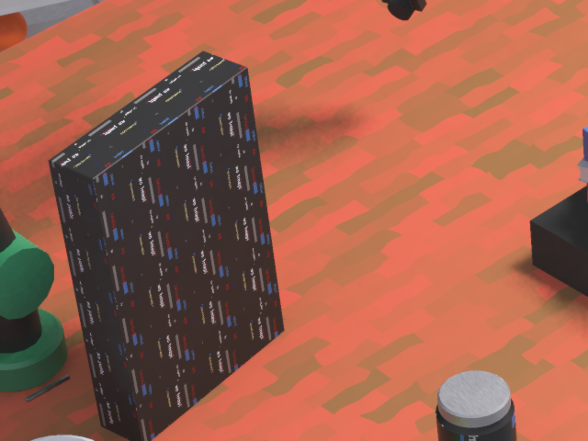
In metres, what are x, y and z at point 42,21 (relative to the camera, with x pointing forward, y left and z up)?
(4.553, 0.442, 0.350)

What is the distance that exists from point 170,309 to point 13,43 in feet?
6.868

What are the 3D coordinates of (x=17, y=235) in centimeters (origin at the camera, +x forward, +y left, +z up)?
(248.2, 26.5, -1.5)

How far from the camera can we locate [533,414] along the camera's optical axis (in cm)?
242.0

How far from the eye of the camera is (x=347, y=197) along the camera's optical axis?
273.2cm

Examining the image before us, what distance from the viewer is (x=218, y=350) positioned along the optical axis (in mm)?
2484

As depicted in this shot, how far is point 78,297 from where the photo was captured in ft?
7.797

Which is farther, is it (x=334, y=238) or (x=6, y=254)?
(x=334, y=238)

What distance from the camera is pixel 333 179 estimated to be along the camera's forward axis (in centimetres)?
276.2

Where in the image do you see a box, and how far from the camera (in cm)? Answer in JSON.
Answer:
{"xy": [169, 245], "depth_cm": 237.3}

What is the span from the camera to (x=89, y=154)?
2.289 m

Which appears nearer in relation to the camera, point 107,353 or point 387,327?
point 107,353

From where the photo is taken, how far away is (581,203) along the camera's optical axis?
2.584 m

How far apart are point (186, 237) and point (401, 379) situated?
26.1 centimetres

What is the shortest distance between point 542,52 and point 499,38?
6.0 centimetres

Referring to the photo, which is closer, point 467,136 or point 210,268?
point 210,268

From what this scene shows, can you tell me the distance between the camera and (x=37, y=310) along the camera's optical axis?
253.0 centimetres

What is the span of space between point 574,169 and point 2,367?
650mm
